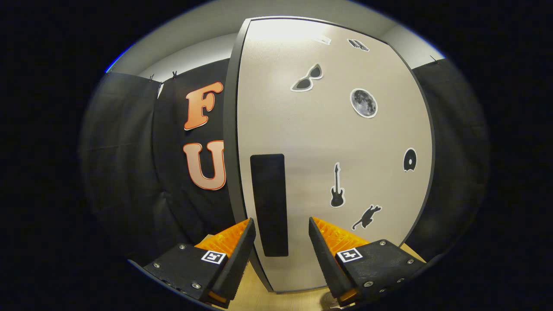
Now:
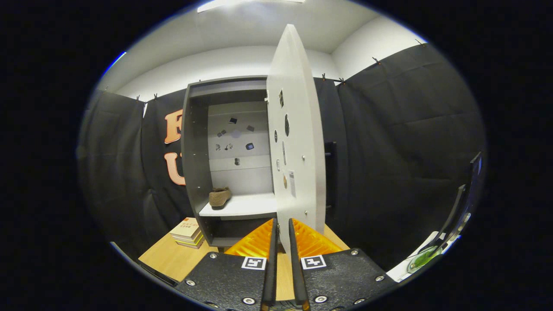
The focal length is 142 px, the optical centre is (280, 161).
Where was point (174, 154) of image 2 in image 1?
[198, 146]
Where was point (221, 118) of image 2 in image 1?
hidden
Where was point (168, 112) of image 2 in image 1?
[192, 90]
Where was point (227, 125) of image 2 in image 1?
hidden
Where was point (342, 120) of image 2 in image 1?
hidden
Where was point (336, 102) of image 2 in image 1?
hidden
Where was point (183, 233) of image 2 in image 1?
hidden
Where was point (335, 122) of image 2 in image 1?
hidden
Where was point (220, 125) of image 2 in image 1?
hidden
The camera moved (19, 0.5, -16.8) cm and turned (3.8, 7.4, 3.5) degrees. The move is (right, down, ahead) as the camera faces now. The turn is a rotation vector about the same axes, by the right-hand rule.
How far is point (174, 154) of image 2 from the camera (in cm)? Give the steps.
In image 1: (198, 146)
Lens distortion: too large to triangulate
Depth by eye ~ 84.5 cm
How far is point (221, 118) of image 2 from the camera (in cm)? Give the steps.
In image 1: hidden, so can't triangulate
Depth by eye ~ 73.2 cm
